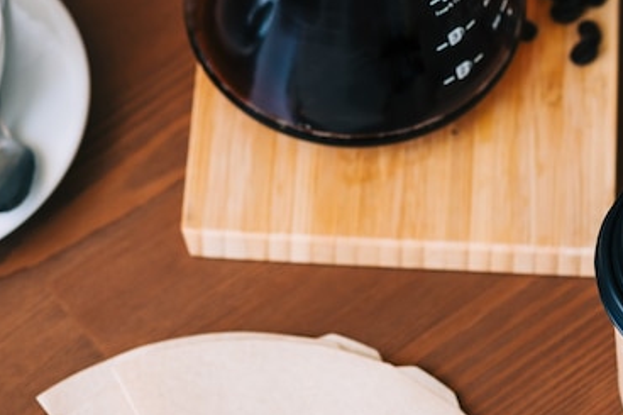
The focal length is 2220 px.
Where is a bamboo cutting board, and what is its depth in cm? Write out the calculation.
Location: (451, 171)
Endpoints: (193, 253), (617, 66)
Apparent size = √((617 − 193)² + (253 − 66)²) = 463 px
Actual size ≈ 17.3 cm
Distance = focal length × actual size / apparent size = 2220 × 17.3 / 463 = 83.0 cm
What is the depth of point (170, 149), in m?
0.857
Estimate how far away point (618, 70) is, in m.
0.864
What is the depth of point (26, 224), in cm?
84.1
